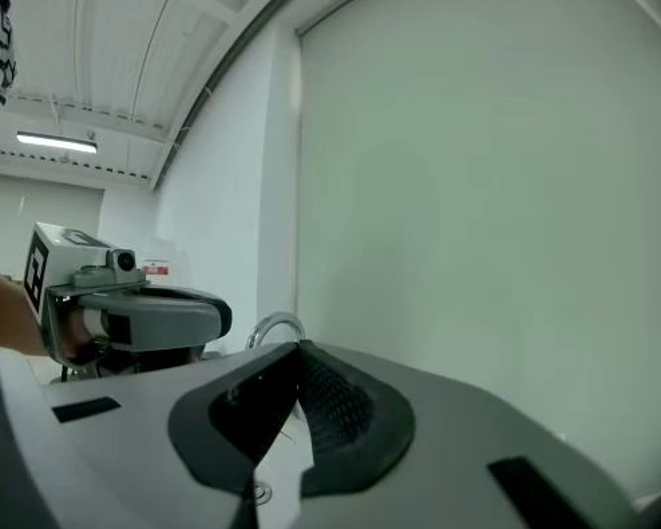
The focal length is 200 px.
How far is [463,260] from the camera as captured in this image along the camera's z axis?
1.384 feet

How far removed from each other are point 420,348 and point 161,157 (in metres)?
3.58

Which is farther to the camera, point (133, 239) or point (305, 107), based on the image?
point (133, 239)

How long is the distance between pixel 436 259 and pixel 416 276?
0.06m

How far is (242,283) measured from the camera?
2.178 feet

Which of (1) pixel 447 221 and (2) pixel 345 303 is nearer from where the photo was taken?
(1) pixel 447 221

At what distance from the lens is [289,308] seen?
0.72m

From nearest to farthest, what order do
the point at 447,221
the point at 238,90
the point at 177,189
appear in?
the point at 447,221 → the point at 238,90 → the point at 177,189

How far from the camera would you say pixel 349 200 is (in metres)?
0.60

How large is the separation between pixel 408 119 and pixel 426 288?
0.46 meters

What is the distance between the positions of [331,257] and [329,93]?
0.68 m

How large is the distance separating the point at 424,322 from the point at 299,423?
358 millimetres

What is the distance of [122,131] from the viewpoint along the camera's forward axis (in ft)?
4.45

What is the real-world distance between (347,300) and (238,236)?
1.480ft

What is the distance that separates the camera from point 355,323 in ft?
1.91

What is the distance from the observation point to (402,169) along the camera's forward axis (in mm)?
504

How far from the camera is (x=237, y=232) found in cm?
70.4

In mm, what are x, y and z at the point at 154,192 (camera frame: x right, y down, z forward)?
(-3619, -1436, 3061)

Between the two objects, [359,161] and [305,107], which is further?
[305,107]

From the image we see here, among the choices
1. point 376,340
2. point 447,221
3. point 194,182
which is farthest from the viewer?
point 194,182

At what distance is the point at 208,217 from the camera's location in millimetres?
924

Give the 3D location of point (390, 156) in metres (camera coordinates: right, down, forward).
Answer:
(0.177, -0.302, 0.522)

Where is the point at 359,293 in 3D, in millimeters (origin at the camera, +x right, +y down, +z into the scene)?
(82, 84, 579)
